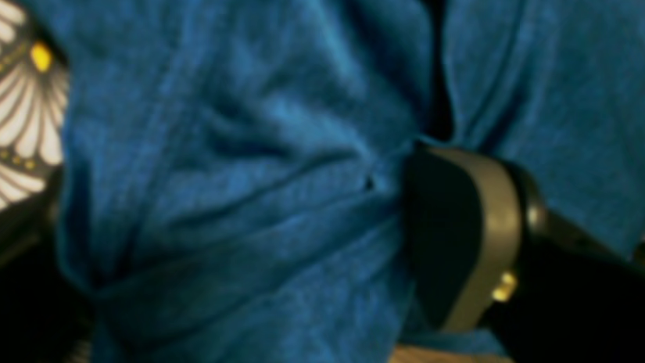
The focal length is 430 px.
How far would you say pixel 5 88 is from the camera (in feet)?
0.28

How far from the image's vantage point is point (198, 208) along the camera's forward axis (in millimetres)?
88

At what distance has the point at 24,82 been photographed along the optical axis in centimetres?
8.6

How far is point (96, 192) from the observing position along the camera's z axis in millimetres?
79

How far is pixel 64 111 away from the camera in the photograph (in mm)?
79

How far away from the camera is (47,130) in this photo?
8.2cm

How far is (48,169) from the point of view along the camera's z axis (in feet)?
0.27
